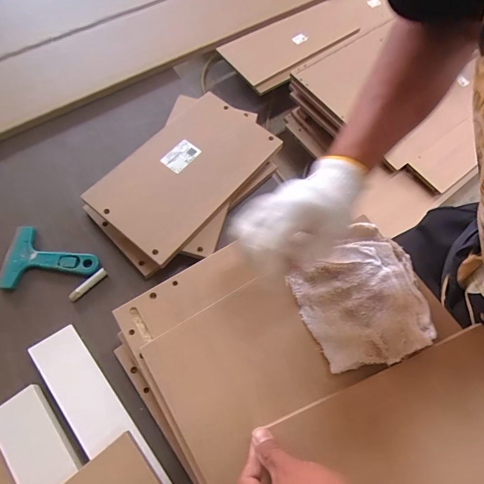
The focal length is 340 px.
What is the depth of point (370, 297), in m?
0.386
